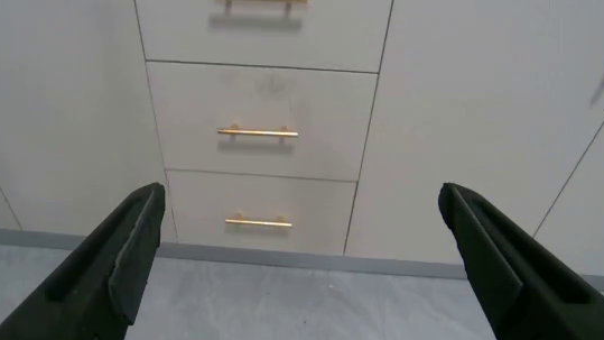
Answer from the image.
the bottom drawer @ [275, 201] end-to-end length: 16.5 inches
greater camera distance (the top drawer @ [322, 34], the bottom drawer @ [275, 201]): The bottom drawer
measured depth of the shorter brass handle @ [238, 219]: 34.4 inches
